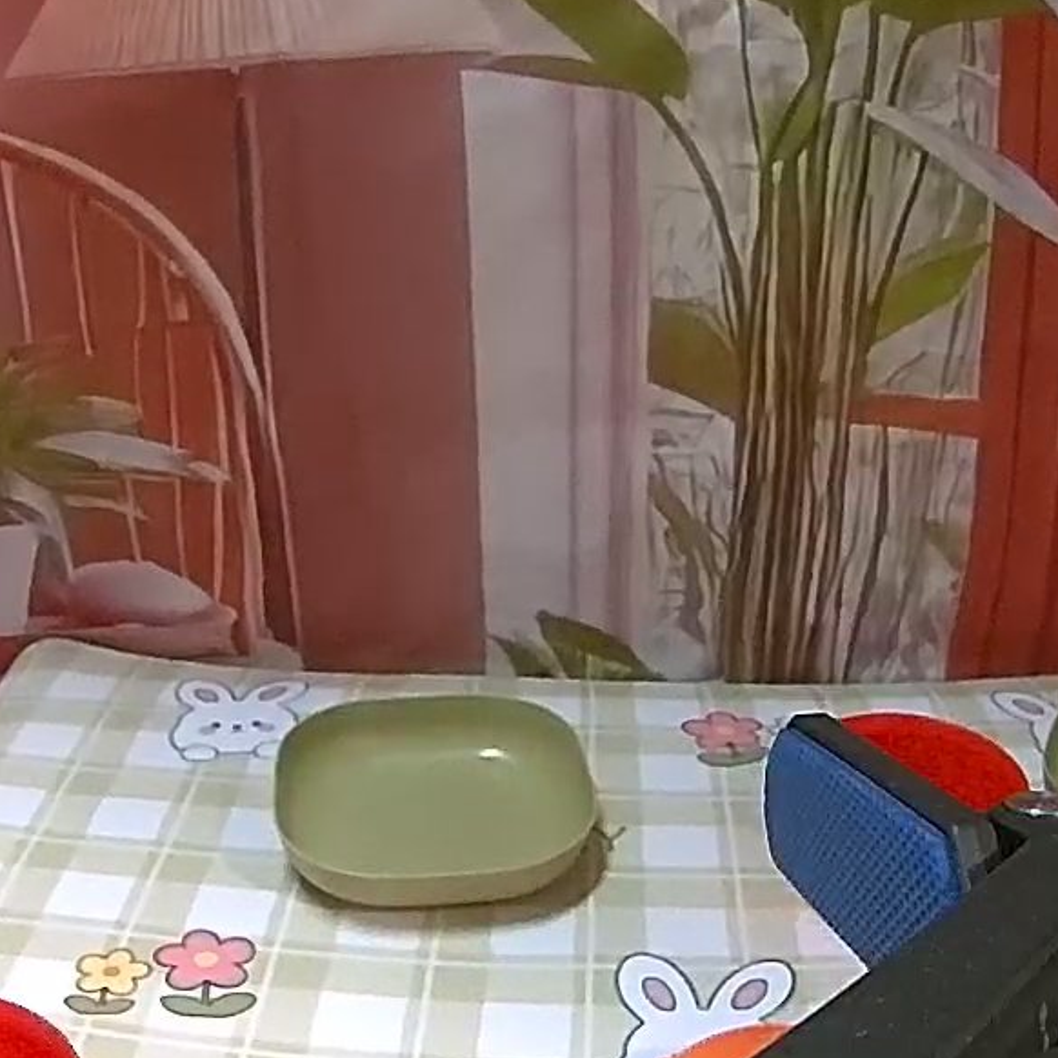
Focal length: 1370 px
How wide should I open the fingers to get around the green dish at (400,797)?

Best guess: 14.8 cm.

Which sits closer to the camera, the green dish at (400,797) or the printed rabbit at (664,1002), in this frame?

The printed rabbit, it seems.

